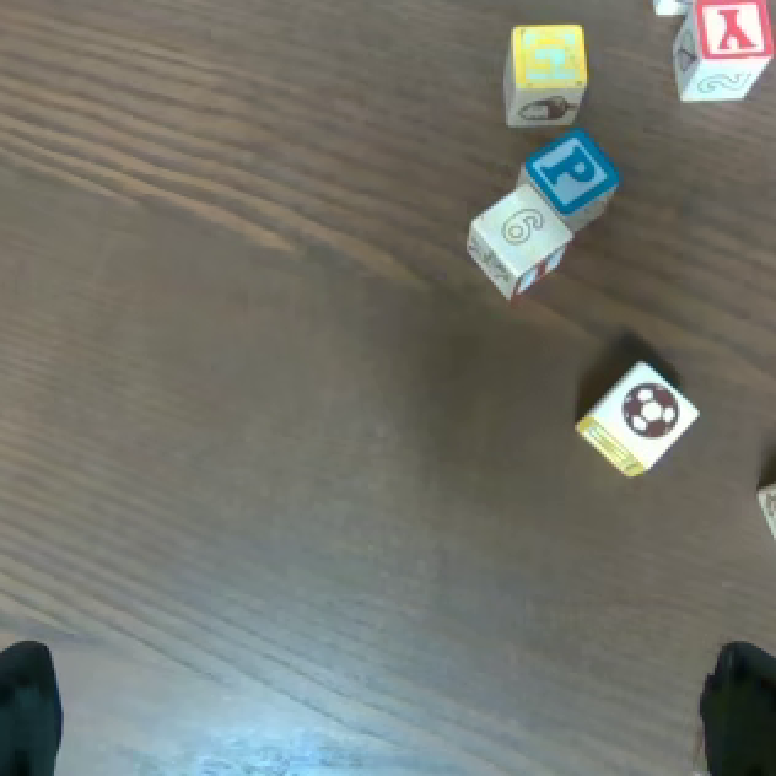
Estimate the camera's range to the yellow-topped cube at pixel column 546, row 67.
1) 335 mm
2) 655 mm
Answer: 1)
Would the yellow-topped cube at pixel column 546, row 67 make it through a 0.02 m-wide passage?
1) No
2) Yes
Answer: 1)
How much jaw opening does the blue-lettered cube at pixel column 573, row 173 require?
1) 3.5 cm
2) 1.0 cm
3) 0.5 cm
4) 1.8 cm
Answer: 1)
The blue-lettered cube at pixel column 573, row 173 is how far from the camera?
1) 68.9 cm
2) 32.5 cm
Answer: 2)
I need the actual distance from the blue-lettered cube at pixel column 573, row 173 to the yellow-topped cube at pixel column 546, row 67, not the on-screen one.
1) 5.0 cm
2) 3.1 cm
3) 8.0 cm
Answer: 1)
